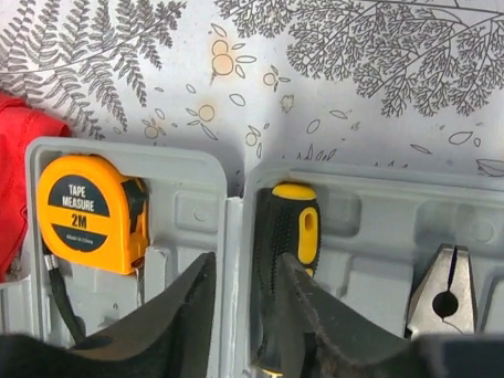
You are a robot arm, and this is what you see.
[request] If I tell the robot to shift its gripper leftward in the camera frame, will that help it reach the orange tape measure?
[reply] yes
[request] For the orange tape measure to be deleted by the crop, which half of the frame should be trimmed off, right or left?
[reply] left
